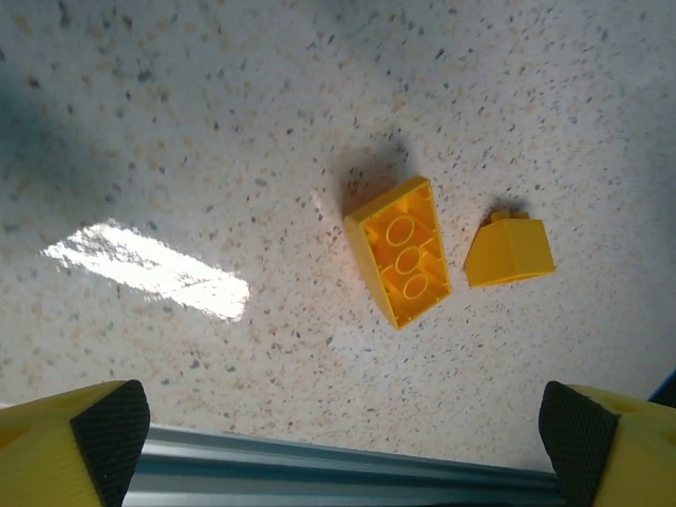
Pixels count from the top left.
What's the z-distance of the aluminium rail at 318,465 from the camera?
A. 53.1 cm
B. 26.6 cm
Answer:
B
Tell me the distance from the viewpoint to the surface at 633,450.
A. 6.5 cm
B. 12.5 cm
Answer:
A
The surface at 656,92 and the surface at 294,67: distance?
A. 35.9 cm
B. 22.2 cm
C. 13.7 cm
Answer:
B
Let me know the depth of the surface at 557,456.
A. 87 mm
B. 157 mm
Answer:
A
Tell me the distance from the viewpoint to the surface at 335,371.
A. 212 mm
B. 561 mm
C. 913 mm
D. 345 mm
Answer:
A
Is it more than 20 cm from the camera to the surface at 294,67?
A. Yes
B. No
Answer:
B
